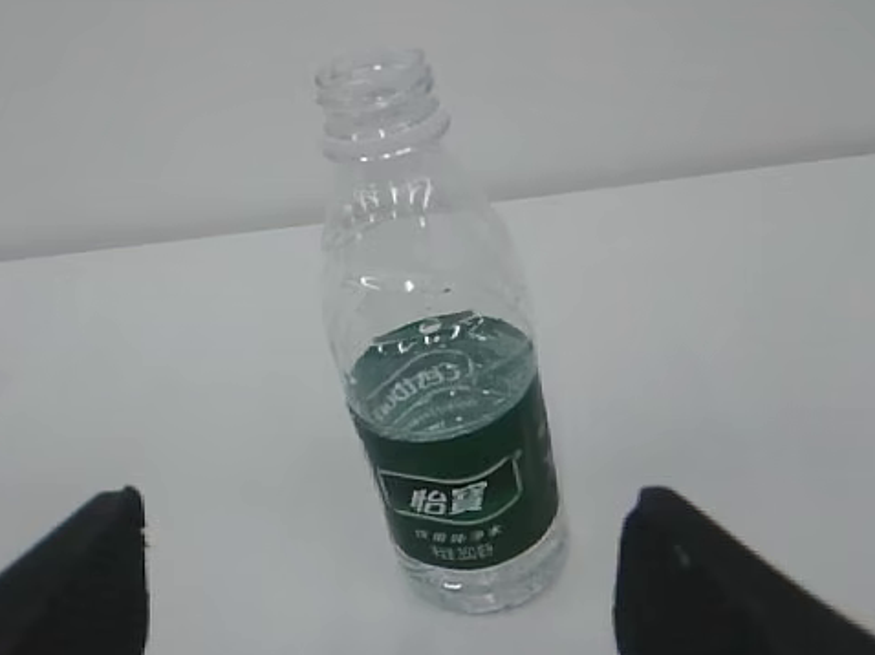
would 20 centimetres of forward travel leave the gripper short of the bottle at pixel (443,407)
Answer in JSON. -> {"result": false}
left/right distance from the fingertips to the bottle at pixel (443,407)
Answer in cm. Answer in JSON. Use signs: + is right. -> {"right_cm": 2.1}
